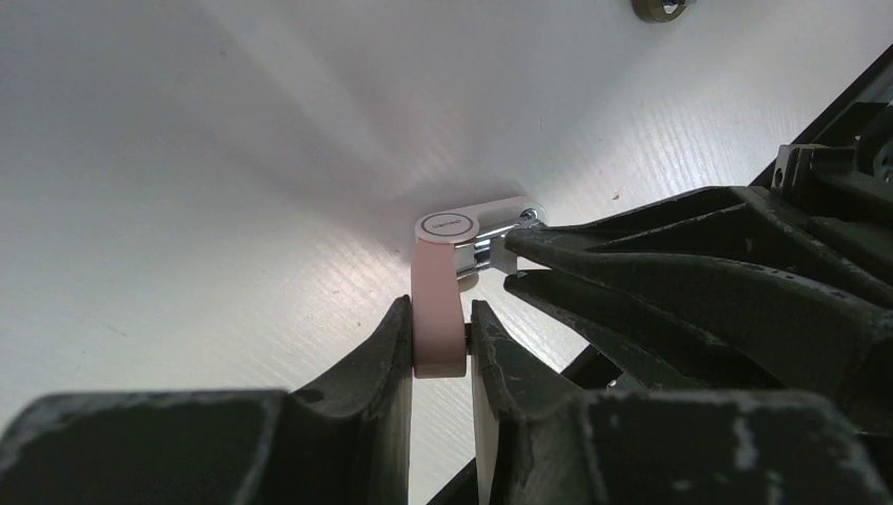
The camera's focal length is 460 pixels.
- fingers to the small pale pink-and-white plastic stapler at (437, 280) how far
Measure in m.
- 0.012 m
